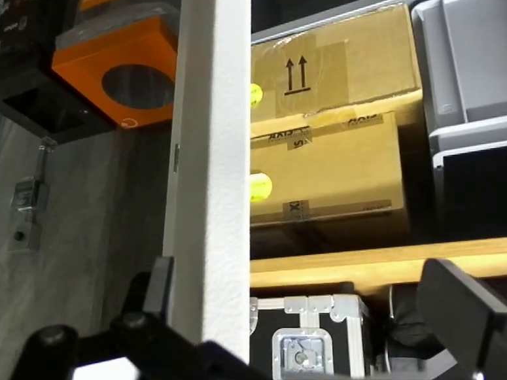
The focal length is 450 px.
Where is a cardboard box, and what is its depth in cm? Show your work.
Pixel: (326, 181)
Edge pixels: (318, 129), (332, 241)
Apparent size = √((332 - 318)² + (241 - 129)²) = 113 px
Actual size ≈ 22.1 cm
Distance from the camera = focal length × actual size / apparent size = 450 × 22.1 / 113 = 88.0 cm
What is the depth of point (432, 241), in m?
0.824
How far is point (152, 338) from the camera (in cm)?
10.6
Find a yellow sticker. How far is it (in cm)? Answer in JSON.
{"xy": [264, 186], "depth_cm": 88.4}
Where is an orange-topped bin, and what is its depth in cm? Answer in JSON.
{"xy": [113, 62], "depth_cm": 112.2}
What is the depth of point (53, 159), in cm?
151.2
